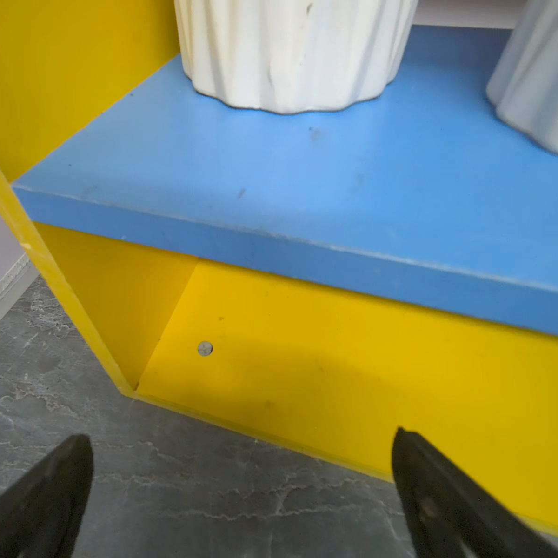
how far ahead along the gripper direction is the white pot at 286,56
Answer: Close to 5.9 cm.
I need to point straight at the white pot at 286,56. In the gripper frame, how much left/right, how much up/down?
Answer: Move 1.7 cm to the right and 10.1 cm up.
